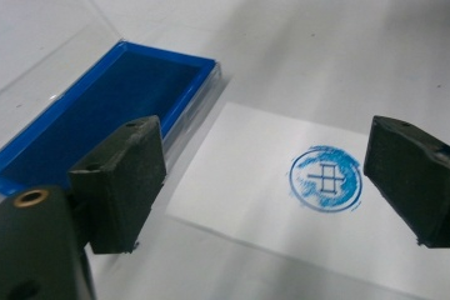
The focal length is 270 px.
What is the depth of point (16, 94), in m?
0.208
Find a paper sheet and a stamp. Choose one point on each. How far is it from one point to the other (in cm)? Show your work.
Paper sheet: at (236, 196), depth ≈ 14.9 cm
Stamp: at (325, 178), depth ≈ 15.3 cm
Offset across the image ≈ 5.1 cm
Depth offset = 15.3 − 14.9 = 0.4 cm
Total distance = √(offset across the image² + depth offset²) = √(5.1² + 0.4²) = 5.1 cm
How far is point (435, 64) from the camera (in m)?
0.202
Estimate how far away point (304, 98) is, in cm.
18.9
